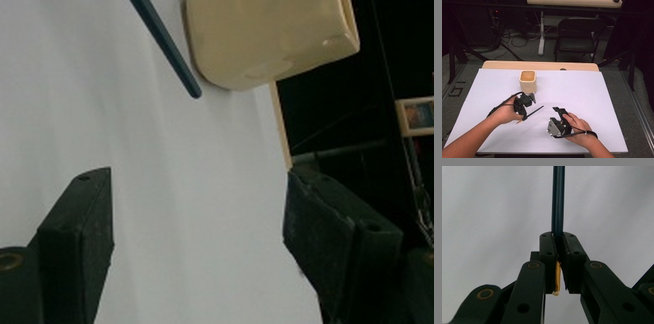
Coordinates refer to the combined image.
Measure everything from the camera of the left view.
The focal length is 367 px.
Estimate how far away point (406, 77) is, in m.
1.845
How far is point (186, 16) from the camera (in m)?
0.299
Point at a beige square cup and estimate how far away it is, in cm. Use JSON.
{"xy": [269, 23], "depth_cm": 24.7}
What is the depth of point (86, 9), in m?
0.202
